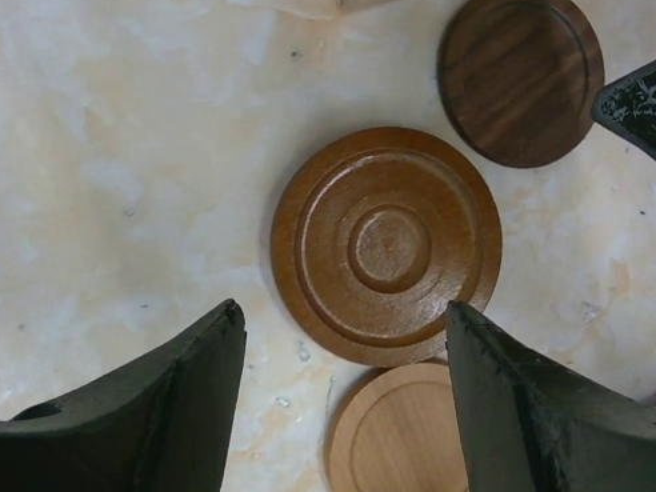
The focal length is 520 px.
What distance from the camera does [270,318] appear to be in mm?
238

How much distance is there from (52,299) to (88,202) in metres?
0.043

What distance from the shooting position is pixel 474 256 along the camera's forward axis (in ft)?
0.810

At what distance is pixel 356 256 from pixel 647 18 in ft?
0.665

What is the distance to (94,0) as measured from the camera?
0.216 meters

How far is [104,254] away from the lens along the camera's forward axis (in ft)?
0.730

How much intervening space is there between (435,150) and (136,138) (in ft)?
0.431

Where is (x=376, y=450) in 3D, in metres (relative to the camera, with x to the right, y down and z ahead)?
(0.023, 0.097, 0.245)

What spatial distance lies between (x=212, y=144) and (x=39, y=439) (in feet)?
0.622

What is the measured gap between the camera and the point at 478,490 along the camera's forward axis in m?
0.115

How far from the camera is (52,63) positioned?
0.703 feet

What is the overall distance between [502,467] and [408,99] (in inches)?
7.31

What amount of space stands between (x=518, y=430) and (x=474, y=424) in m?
0.030

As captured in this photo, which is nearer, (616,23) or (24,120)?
(24,120)

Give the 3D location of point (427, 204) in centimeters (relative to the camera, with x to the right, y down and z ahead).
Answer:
(4.6, -1.9, 24.1)

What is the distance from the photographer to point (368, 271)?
0.785 ft

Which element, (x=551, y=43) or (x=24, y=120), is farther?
(x=551, y=43)

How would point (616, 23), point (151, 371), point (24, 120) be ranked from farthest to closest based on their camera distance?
point (616, 23) → point (24, 120) → point (151, 371)

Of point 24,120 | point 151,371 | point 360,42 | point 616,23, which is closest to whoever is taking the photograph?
point 151,371

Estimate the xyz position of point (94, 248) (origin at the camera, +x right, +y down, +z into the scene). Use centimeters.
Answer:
(-9.9, 0.1, 22.2)

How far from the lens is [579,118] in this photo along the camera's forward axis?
0.844 feet

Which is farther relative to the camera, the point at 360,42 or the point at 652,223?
the point at 652,223

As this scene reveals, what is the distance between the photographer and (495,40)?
246mm
